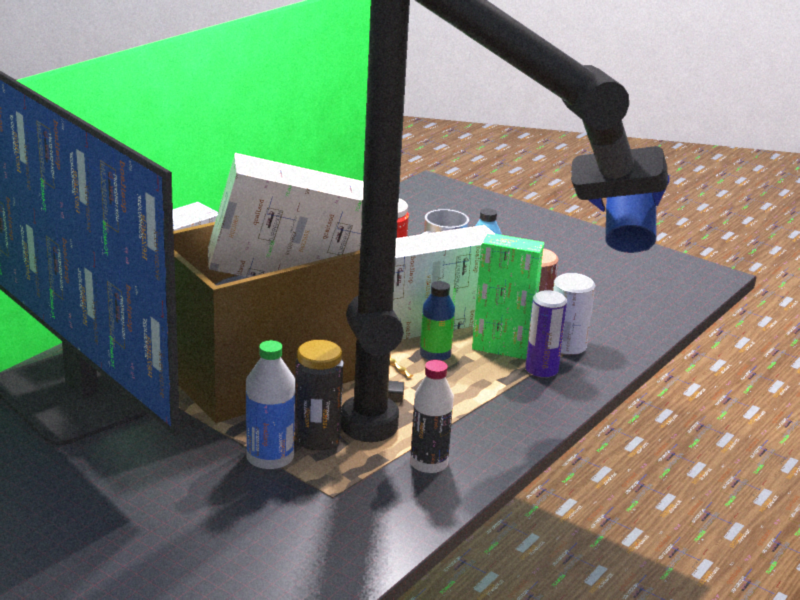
- straight-line distance the bottle at 270,410 to the can at 546,334: 1.6 feet.
- straight-line distance pixel 49,157 to the monitor at 86,271: 0.5 feet.
- straight-line distance the jar at 318,395 to pixel 142,415: 0.9 feet.
- straight-line distance pixel 743,327 to pixel 39,69: 9.7 feet.
- straight-line distance pixel 509,57 to pixel 65,213: 2.1 feet.
- estimated depth of the bottle at 270,410: 5.7 feet.
